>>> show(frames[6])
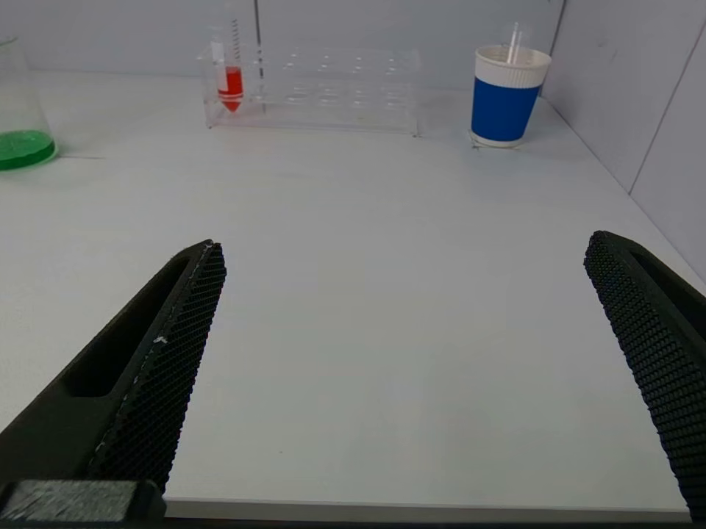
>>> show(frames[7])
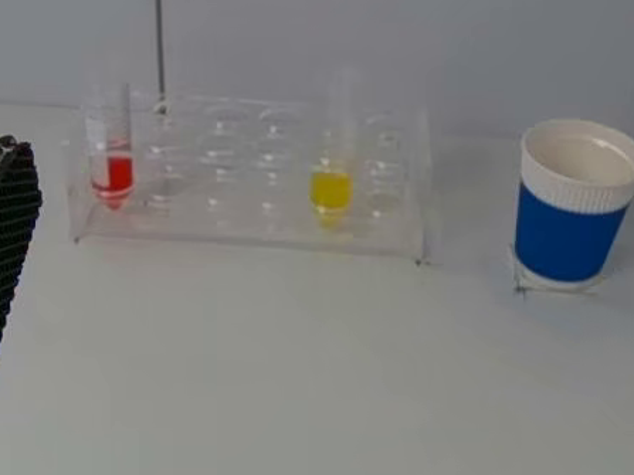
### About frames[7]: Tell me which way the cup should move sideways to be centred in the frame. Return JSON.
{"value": "left"}

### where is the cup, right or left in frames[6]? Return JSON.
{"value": "right"}

